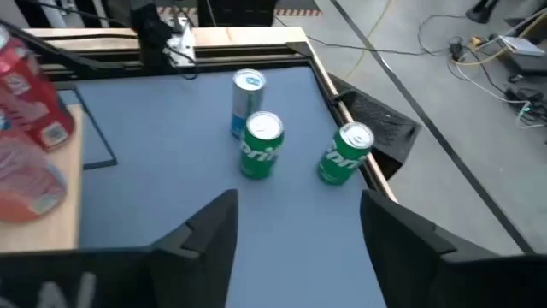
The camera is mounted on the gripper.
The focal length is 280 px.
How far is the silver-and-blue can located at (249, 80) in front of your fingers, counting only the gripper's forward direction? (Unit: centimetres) Approximately 37.6 cm.
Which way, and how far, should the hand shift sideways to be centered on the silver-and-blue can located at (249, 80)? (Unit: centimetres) Maybe 5.5 cm left.
